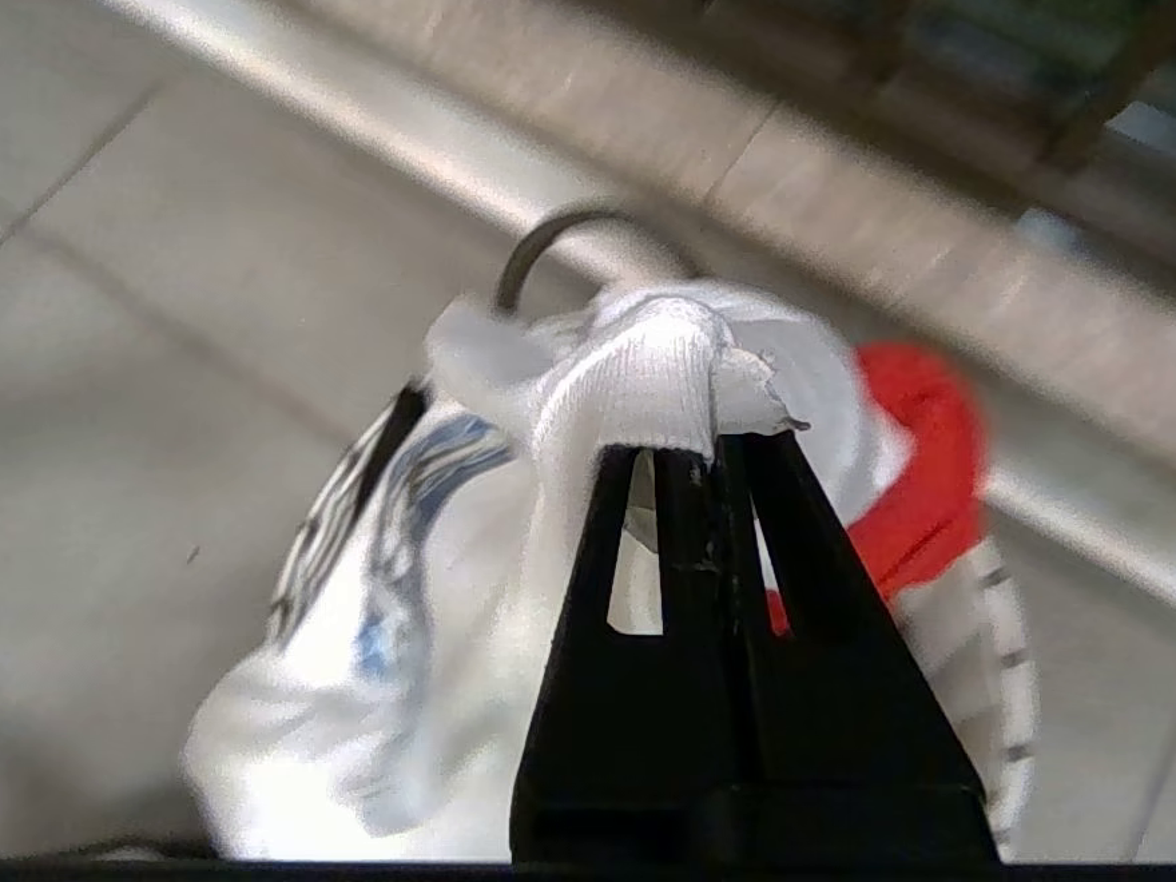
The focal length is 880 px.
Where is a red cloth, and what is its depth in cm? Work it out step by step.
Location: (914, 532)
Endpoints: (914, 585), (918, 349)
Apparent size = sqrt((918 - 914)^2 + (585 - 349)^2) = 236 px
Physical size: about 11.2 cm
Depth = focal length * physical size / apparent size = 880 * 11.2 / 236 = 41.8 cm
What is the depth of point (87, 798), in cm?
71.4
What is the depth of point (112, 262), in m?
0.90
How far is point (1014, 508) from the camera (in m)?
0.70
